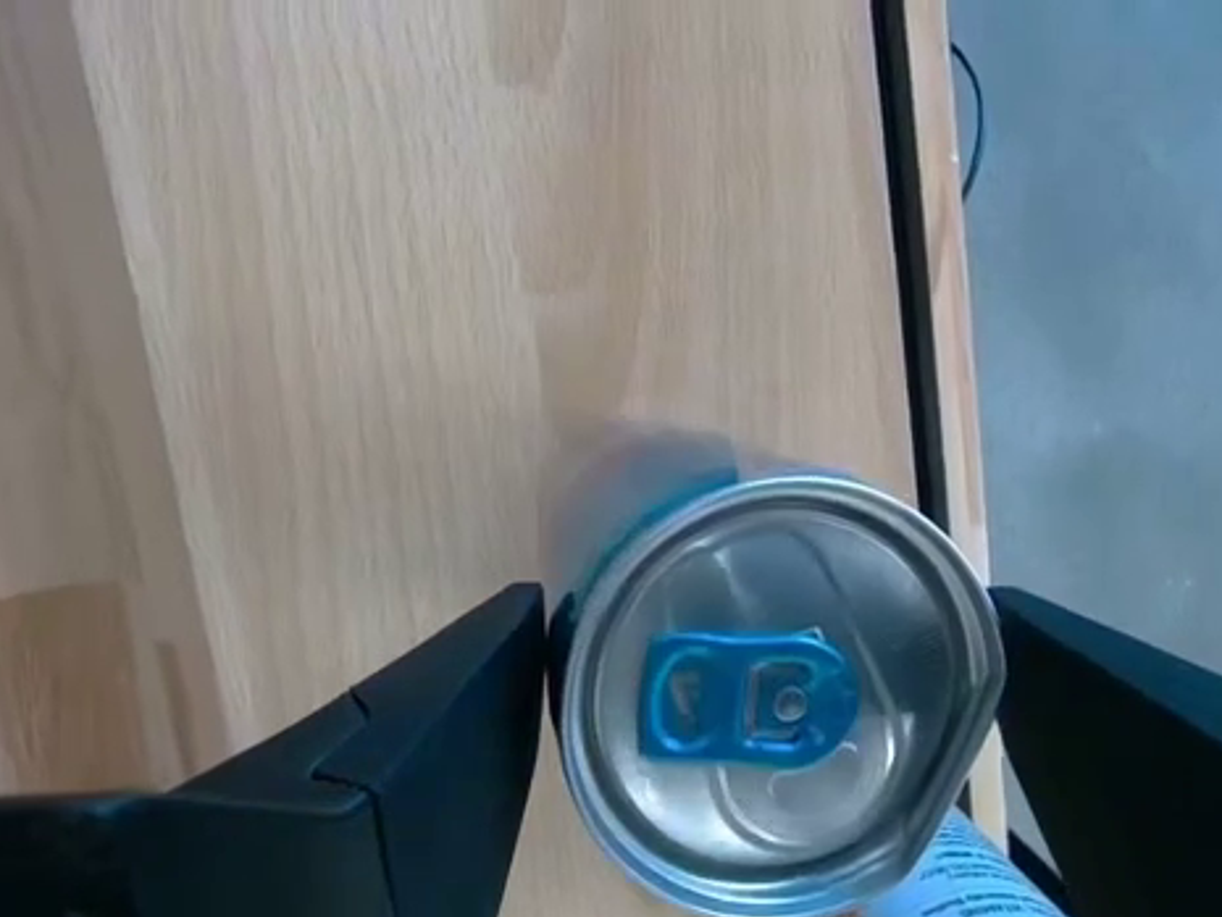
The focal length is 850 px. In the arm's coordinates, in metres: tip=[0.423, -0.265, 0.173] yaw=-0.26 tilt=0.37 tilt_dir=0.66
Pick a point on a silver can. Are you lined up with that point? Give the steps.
Silver can: at (779, 673)
Where the gripper would land: (788, 620)
Error right in the image ≈ -0.005 m
Error up in the image ≈ -0.003 m
Image right, in the arm's axes = (cos(yaw), sin(yaw)) = (cos(-0.26), sin(-0.26)) = (0.966, -0.257)
Image up, in the arm's axes = (-sin(yaw), cos(yaw)) = (0.257, 0.966)
Move = error right × image right + error up × image up = -0.005 × (0.966, -0.257) + (-0.003) × (0.257, 0.966) = (-0.006, -0.002) m
Goal = tip + move = (0.423, -0.265) + (-0.006, -0.002) = (0.417, -0.267) m
Distance to move = √((-0.006)² + (-0.002)²) = 0.006 m
Lined up (within 0.02 m)? 0.006 < 0.02, so yes
